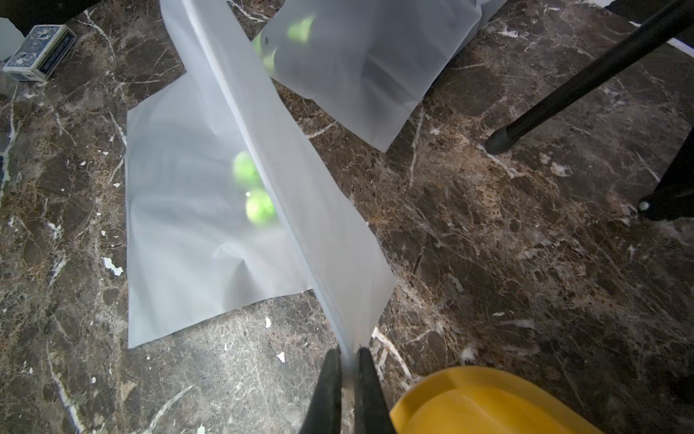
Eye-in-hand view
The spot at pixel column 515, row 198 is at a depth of 209 millimetres.
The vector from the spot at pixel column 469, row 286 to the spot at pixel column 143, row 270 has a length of 301 millimetres.
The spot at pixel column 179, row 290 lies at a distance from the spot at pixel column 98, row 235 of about 125 millimetres.
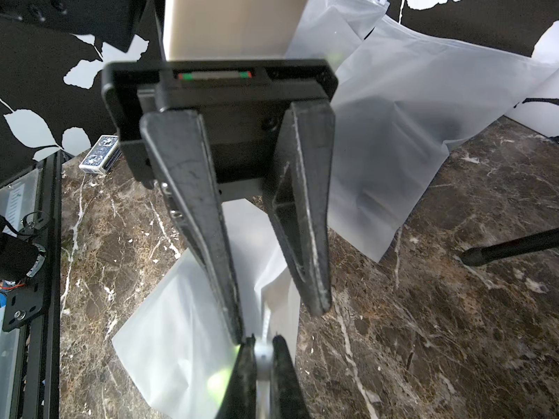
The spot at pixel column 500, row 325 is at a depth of 248 millimetres.
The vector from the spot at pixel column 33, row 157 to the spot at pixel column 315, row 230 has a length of 767 millimetres.
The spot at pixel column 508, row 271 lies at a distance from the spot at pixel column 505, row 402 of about 117 millimetres.
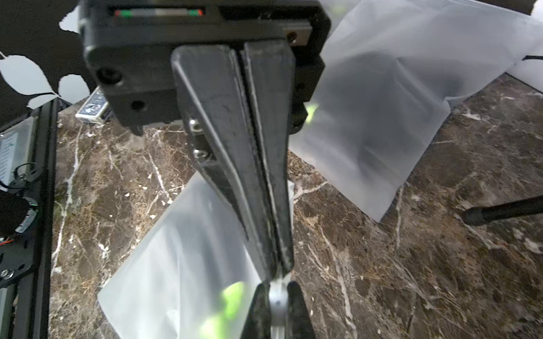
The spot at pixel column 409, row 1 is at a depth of 355 millimetres.
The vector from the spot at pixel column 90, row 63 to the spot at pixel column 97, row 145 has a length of 474 millimetres.
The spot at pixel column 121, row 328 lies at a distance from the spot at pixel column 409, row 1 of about 580 millimetres.
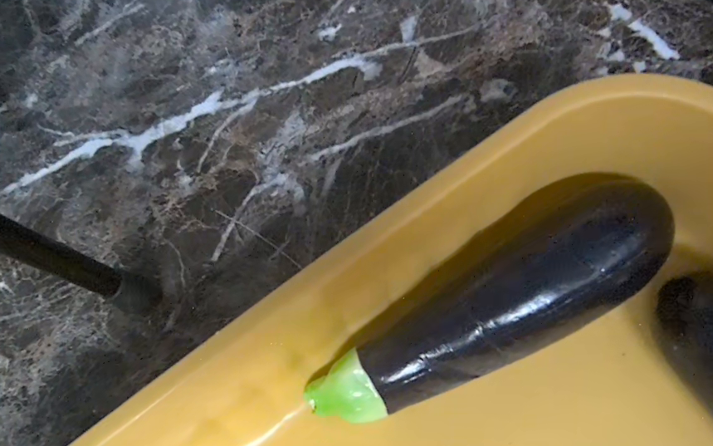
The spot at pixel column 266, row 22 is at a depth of 320 millimetres.
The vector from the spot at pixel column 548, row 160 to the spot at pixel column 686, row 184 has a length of 53 millimetres.
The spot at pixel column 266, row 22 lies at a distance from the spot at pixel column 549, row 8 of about 149 millimetres.
